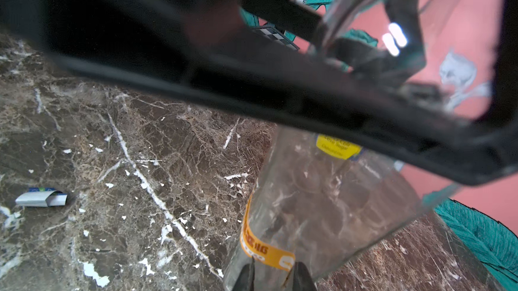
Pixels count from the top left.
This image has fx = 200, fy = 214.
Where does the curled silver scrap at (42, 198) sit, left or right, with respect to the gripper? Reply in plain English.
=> The lateral correction needed for the curled silver scrap at (42, 198) is to the left.
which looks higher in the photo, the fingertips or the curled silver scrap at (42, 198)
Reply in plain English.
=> In the photo, the curled silver scrap at (42, 198) appears higher than the fingertips.
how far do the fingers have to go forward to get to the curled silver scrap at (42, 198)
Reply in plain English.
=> The axial distance from the jaws to the curled silver scrap at (42, 198) is 9.5 cm.
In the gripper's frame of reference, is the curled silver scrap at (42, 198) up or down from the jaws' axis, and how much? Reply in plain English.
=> The TCP, moving up or down in the gripper's frame to center on the curled silver scrap at (42, 198), needs to go 3.4 cm down.
